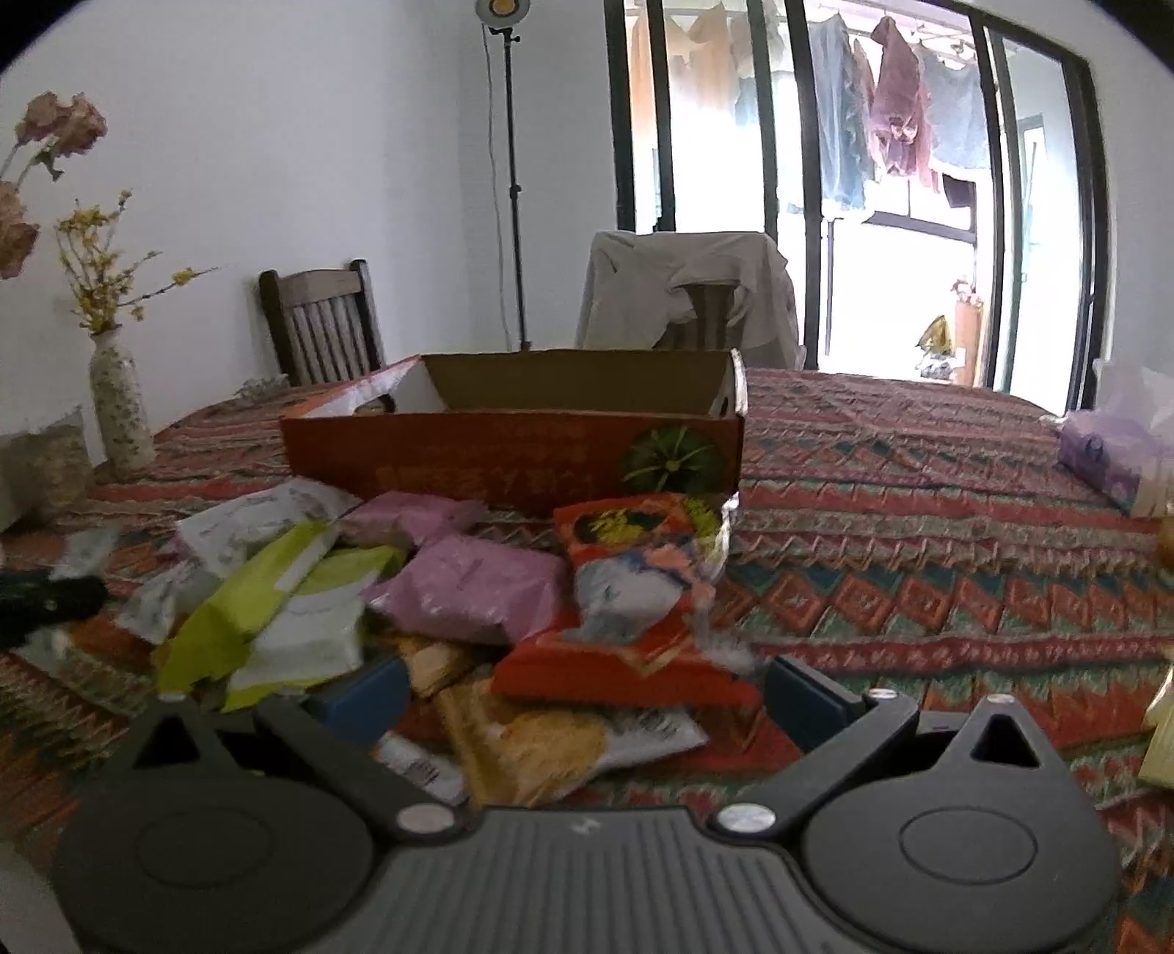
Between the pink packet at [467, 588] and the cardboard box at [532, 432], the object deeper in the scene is the cardboard box.
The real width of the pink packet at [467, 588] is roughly seven centimetres.
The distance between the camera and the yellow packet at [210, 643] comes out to seventeen centimetres.
